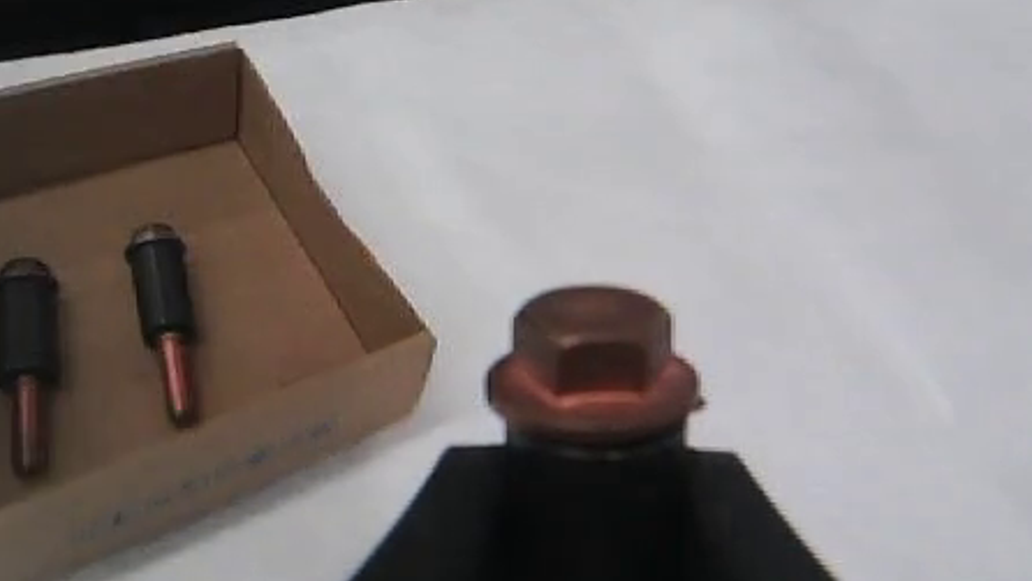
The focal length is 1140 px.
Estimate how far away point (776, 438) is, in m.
0.48
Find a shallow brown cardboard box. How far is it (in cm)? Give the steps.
Pixel: (313, 350)
Edges: (26, 89), (212, 508)
Apparent size = sqrt((212 - 26)^2 + (508 - 89)^2) = 458 px
Physical size ≈ 17.3 cm
Depth = focal length * physical size / apparent size = 1140 * 17.3 / 458 = 43.1 cm
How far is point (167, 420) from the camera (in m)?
0.41
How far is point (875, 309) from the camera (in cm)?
55.2
